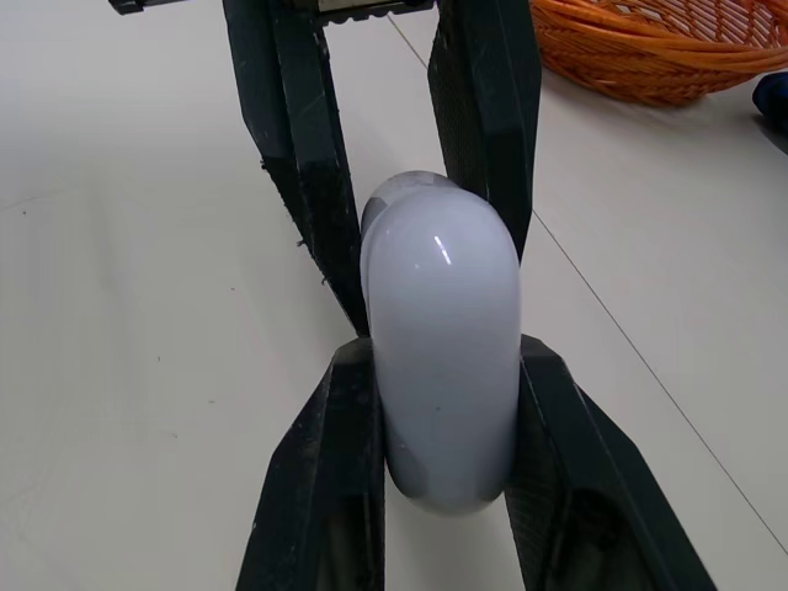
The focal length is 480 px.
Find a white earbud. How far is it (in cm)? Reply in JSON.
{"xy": [438, 257], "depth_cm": 6.3}
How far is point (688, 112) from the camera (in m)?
0.429
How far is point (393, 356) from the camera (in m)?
0.067
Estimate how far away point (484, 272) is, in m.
0.064
